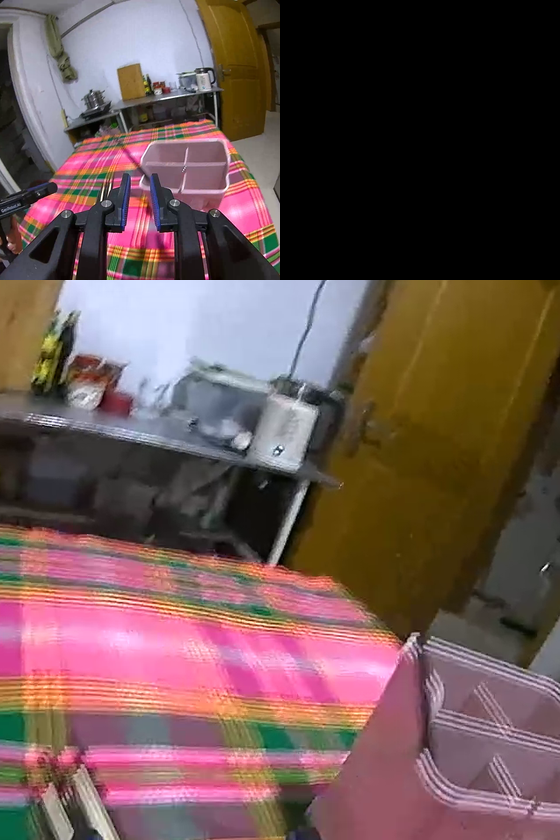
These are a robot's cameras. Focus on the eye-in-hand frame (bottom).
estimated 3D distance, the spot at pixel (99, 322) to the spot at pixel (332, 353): 0.81 meters
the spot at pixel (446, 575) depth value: 2.14 meters
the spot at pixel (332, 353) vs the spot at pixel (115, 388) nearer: The spot at pixel (115, 388)
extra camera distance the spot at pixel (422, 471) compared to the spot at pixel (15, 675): 1.47 meters
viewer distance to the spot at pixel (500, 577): 3.67 meters
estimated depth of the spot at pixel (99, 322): 1.45 meters
